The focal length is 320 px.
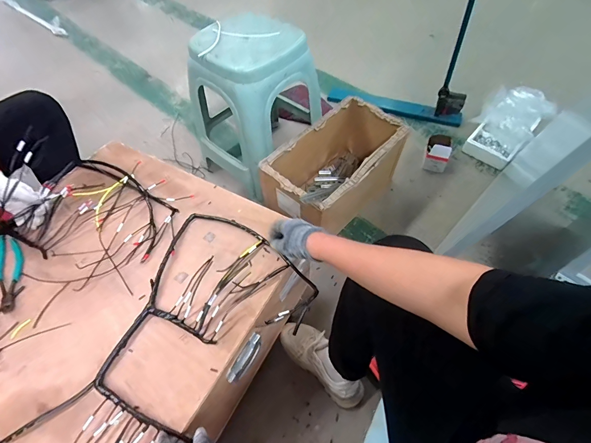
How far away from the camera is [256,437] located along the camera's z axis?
0.760 meters

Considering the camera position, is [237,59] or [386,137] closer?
[237,59]

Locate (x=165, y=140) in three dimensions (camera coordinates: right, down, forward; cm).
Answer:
(-55.0, -34.4, 134.1)

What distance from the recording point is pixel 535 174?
112.6 cm

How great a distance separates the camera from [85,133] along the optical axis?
1.400m

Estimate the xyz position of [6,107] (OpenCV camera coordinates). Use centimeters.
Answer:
(-71.2, -28.1, 78.2)

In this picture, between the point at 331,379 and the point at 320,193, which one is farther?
the point at 320,193

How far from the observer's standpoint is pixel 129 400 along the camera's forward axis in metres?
0.540

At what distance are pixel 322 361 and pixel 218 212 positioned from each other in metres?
0.434

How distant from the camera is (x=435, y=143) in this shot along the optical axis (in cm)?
121.1

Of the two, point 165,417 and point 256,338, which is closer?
point 165,417

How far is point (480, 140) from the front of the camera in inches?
51.34

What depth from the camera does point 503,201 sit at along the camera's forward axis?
114.3 cm

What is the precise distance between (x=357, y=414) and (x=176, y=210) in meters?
0.657

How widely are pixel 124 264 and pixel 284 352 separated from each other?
0.462m

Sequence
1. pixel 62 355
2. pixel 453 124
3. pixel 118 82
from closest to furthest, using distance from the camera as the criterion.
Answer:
pixel 62 355
pixel 453 124
pixel 118 82

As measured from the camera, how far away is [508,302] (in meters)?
0.320

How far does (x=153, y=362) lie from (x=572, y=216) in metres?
1.410

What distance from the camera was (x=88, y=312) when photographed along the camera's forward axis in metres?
0.620

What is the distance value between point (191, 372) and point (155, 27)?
211.9 cm

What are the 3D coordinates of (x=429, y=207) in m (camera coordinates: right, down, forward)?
(0.497, -0.054, 1.171)

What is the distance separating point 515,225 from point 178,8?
7.357 ft

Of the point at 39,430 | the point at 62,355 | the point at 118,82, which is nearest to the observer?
the point at 39,430
